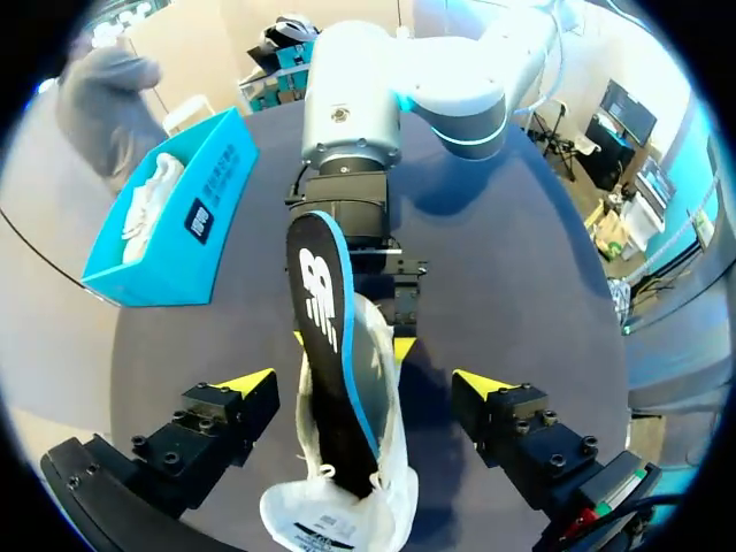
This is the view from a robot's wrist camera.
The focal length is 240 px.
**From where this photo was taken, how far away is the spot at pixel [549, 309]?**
10.1 inches

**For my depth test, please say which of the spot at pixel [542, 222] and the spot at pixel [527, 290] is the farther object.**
The spot at pixel [542, 222]

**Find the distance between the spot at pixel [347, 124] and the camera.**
6.7 inches

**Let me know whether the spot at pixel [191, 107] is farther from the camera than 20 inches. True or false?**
True

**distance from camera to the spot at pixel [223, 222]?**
14.0 inches

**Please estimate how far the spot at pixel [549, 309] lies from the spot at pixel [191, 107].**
93.9 inches

